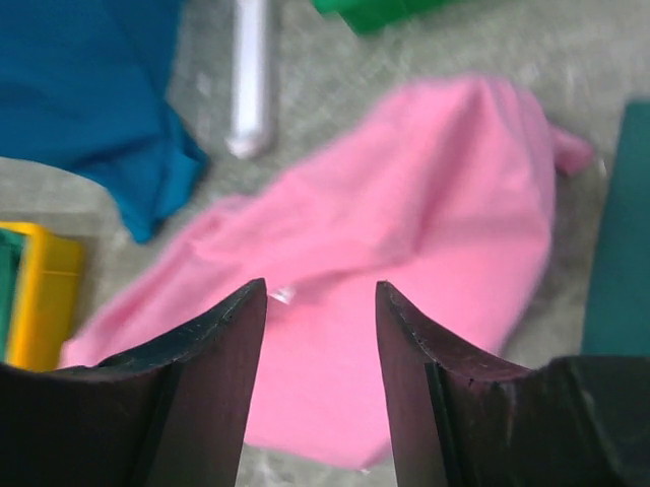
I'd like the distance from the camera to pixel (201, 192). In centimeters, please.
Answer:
Its depth is about 39.7 cm.
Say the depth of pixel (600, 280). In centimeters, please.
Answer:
Depth: 23.3 cm.
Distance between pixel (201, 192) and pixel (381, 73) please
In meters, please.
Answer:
Close to 0.205 m.
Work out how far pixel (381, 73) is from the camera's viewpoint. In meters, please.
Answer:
Around 0.329 m.
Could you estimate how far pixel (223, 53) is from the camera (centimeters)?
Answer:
Maybe 41.0 cm.
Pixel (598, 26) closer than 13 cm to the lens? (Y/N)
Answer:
N
